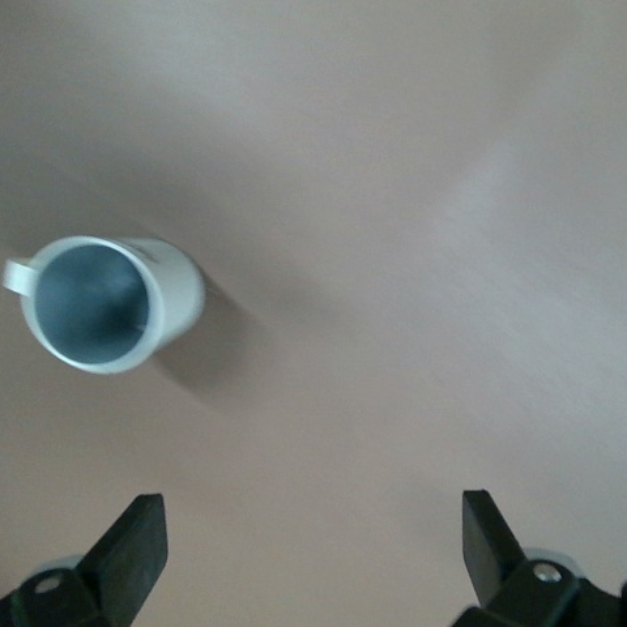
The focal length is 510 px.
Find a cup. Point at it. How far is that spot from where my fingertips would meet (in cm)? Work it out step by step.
Where the fingertips would meet: pixel (316, 499), depth ≈ 16.4 cm
Cup: pixel (72, 306), depth ≈ 32.9 cm
Forward = object depth - fingertip depth = 32.9 - 16.4 = 16.5 cm
Right of the fingertips ≈ -17.1 cm
Down from the fingertips ≈ -6.6 cm
Straight-line distance = √(forward² + right² + down²) = √(16.5² + (-17.1)² + (-6.6)²) = 24.7 cm
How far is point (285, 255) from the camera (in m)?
0.39
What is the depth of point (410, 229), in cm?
38.1
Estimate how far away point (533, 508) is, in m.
0.41
